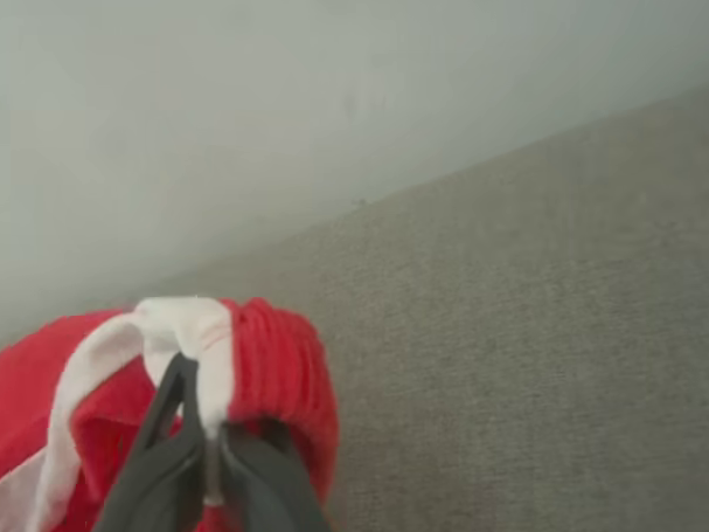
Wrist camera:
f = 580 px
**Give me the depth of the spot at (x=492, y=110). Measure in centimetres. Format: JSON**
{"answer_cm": 43.8}

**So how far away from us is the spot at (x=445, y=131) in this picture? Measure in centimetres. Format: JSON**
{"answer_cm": 45.0}

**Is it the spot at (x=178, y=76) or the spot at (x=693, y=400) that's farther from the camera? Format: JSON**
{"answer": "spot at (x=178, y=76)"}

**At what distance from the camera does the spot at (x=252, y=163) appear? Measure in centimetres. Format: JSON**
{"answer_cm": 47.5}

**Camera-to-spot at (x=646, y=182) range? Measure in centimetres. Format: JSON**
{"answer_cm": 23.9}

